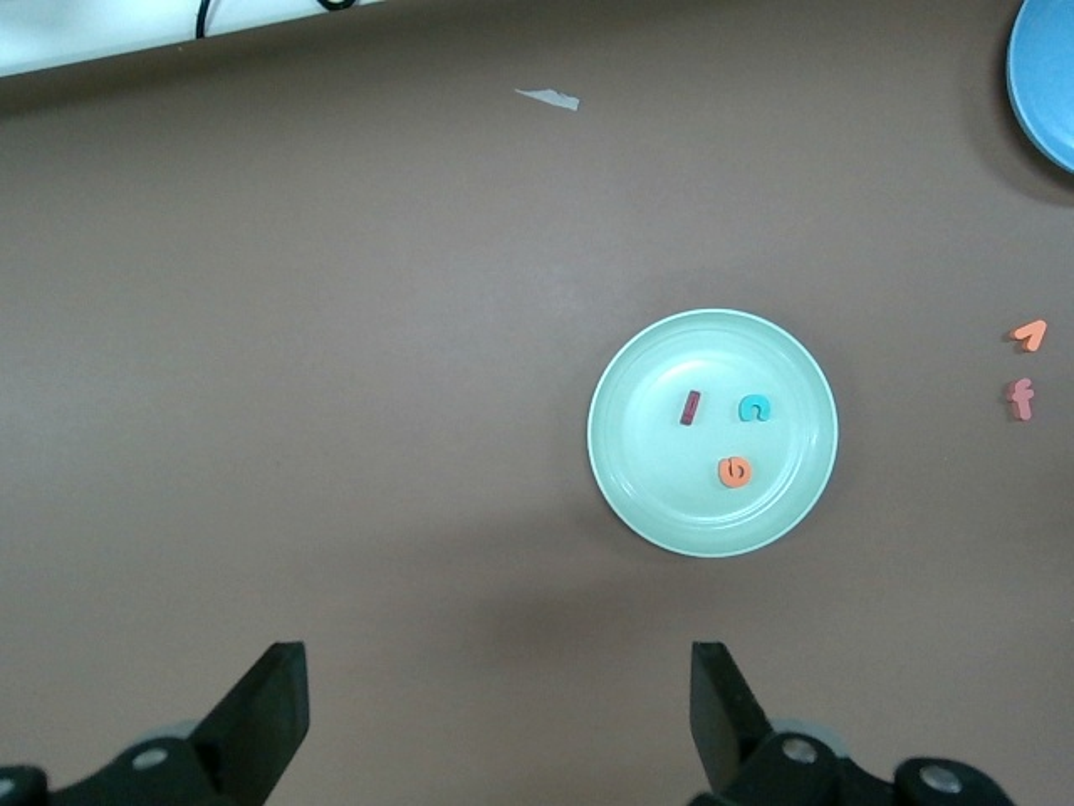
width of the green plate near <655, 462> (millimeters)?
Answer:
Something like 196 mm.
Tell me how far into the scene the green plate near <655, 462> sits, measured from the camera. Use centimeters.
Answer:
53.1 cm.
